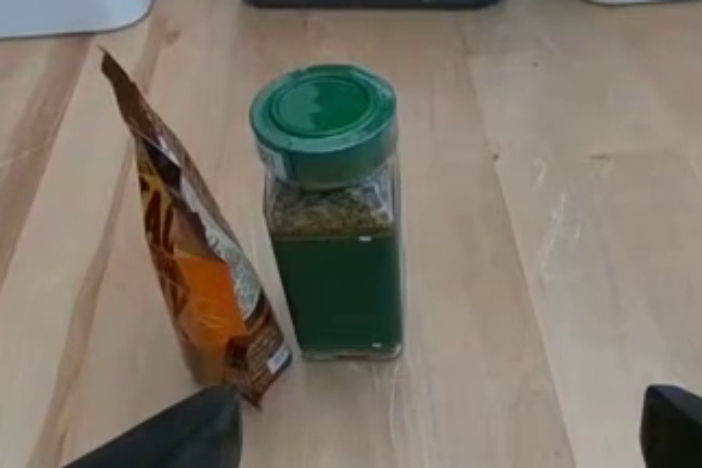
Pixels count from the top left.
<question>Consider two statements: the green-lidded jar is to the right of the orange-brown packet located at column 196, row 267, and the green-lidded jar is to the left of the orange-brown packet located at column 196, row 267. Which statement fails, the first claim or the second claim?
A. the first claim
B. the second claim</question>
<answer>B</answer>
<question>If the orange-brown packet located at column 196, row 267 tows the green-lidded jar behind it, which way is the pair heading in the image, left or right?
A. right
B. left</question>
<answer>B</answer>
